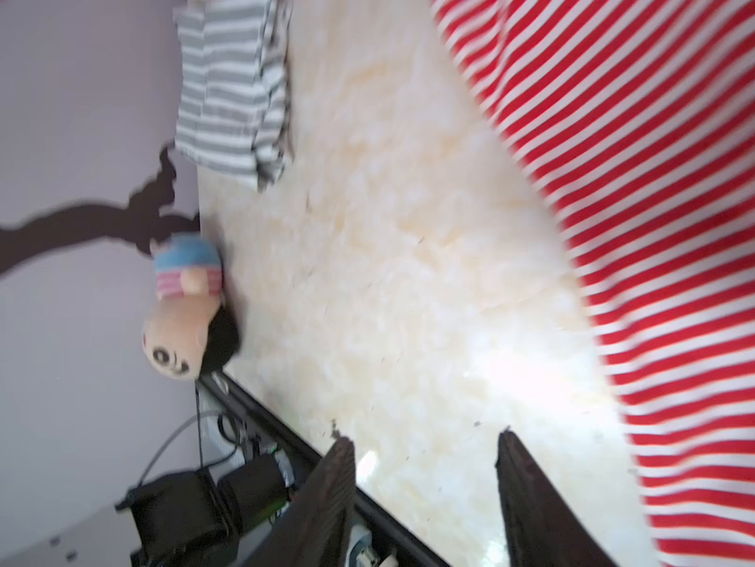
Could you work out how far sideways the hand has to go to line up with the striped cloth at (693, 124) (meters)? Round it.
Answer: Right by 0.12 m.
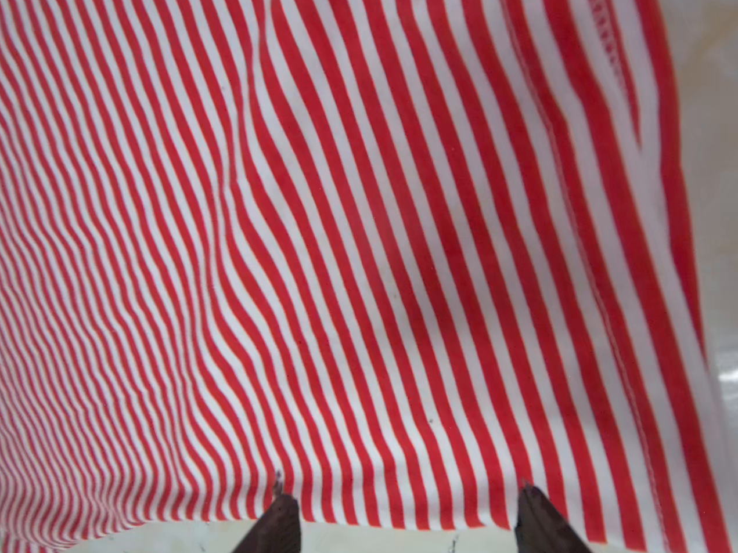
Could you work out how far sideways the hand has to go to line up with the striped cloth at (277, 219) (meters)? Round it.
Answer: Left by 0.04 m.
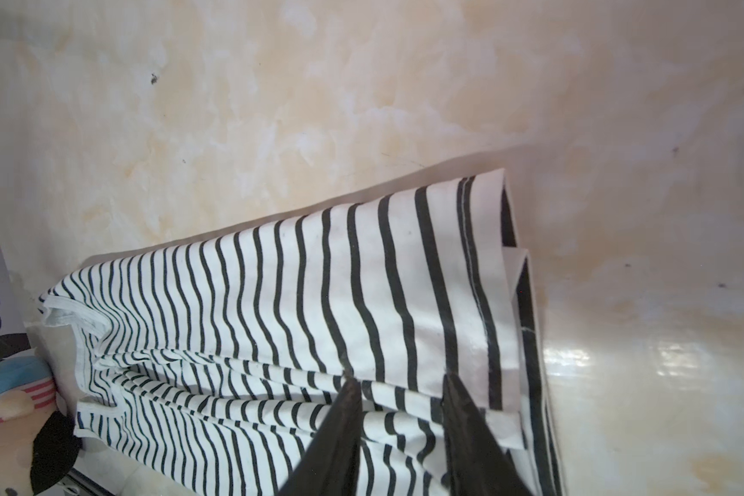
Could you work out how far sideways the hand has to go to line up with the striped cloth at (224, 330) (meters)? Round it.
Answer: Left by 0.13 m.
